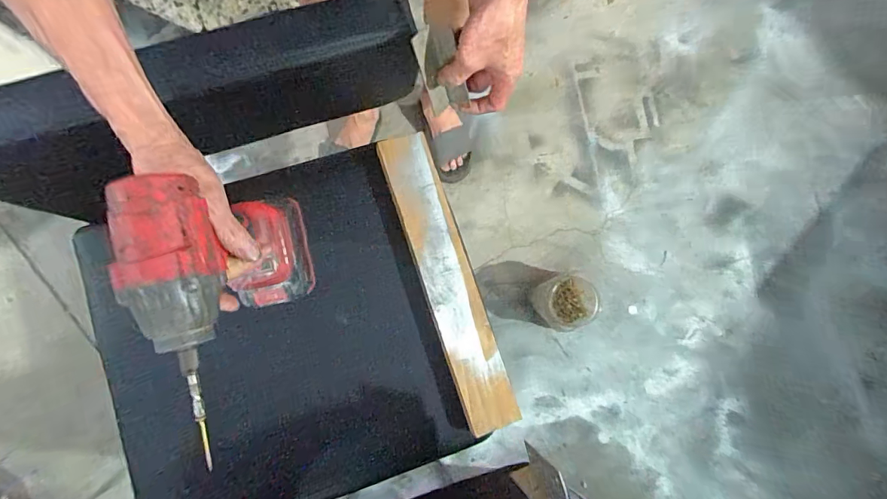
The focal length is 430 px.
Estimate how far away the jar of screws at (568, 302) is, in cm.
103.6
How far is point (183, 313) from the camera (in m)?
0.38
